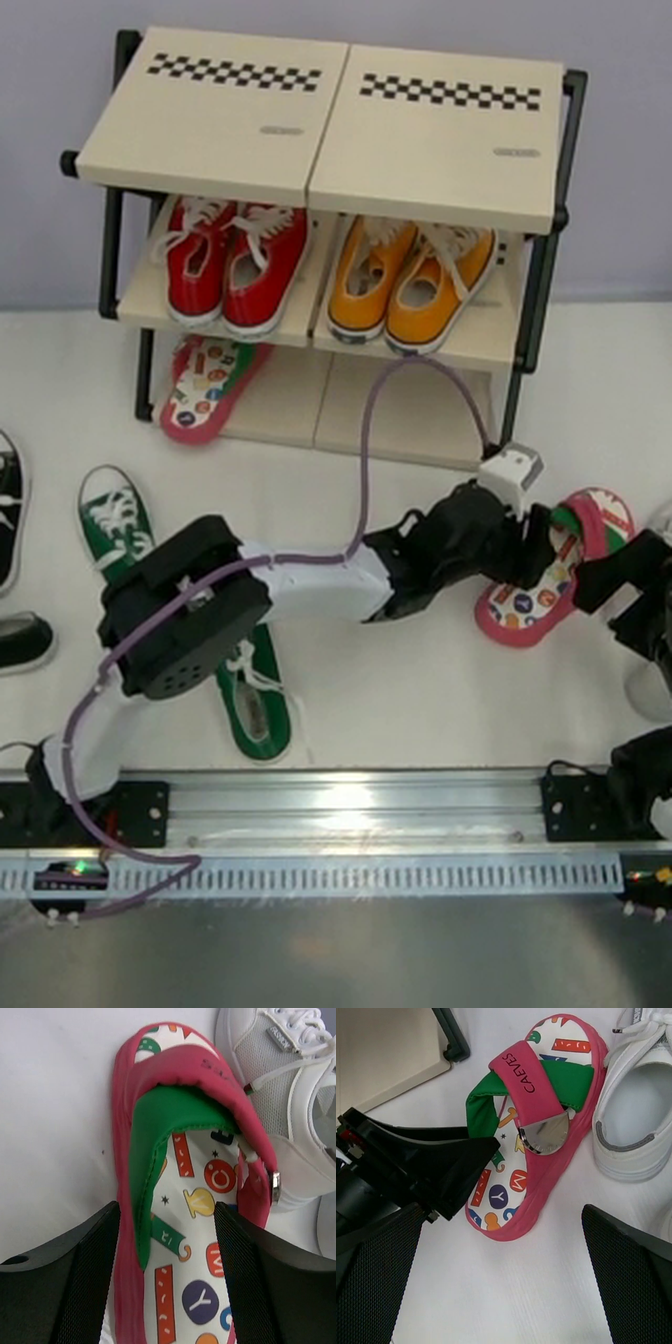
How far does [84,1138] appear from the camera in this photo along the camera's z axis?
20.2 cm

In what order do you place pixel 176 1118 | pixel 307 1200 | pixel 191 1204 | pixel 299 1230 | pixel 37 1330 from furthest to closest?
pixel 299 1230, pixel 307 1200, pixel 191 1204, pixel 176 1118, pixel 37 1330

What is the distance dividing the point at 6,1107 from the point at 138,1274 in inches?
5.59

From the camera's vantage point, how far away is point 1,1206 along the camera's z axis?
17.3cm

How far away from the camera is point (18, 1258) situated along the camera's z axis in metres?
0.078

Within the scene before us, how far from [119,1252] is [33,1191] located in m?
0.069

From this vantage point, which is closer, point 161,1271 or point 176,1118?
point 176,1118

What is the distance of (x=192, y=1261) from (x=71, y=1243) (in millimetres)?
97

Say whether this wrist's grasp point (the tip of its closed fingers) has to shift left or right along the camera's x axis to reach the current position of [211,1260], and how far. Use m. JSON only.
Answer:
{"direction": "right", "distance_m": 0.029}

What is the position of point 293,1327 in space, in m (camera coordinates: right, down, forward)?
(0.030, 0.036, 0.064)

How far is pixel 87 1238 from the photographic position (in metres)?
0.096

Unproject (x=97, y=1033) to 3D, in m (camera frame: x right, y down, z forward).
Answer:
(-0.058, -0.118, 0.227)

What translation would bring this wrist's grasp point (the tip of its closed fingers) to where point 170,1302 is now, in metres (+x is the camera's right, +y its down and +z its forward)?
(0.002, 0.055, 0.010)

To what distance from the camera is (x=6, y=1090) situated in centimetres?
19.0

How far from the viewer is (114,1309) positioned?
175mm

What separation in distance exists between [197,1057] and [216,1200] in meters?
0.094

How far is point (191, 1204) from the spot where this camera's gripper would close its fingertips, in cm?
3.8

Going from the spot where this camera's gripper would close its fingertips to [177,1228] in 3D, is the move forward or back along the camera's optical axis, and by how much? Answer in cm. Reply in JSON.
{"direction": "forward", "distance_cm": 2.4}

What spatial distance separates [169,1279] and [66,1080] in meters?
0.160

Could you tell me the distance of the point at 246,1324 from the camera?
3.70 inches

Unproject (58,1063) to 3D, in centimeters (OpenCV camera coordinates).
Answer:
(-8.3, -8.5, 20.8)

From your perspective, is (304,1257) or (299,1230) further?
(299,1230)

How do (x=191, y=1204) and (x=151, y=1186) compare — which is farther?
(x=191, y=1204)

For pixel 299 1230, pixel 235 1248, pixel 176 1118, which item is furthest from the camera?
pixel 299 1230

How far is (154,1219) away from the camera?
167mm

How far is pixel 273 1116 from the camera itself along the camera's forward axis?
0.212m

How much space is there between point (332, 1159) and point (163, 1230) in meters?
0.121
